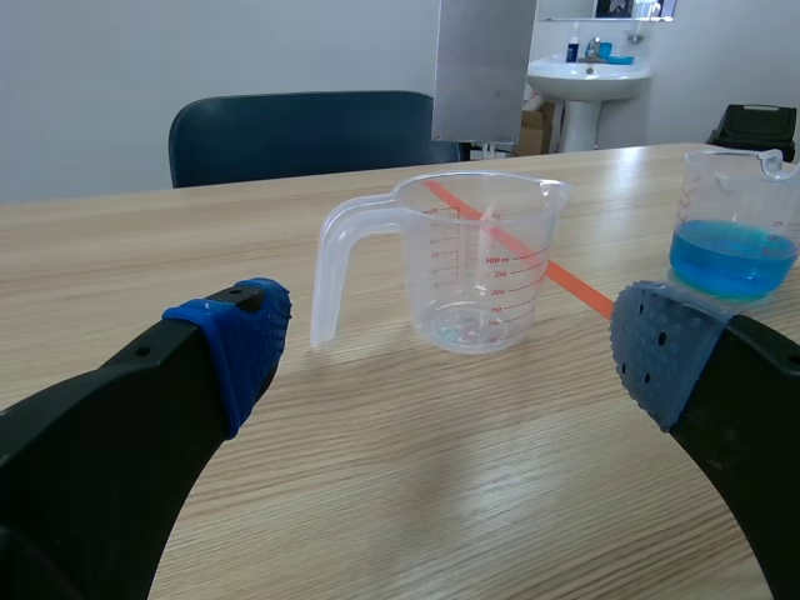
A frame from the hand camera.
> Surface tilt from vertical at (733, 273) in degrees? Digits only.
6
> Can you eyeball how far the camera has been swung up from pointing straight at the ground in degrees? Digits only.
61
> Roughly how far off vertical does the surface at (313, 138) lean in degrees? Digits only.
16
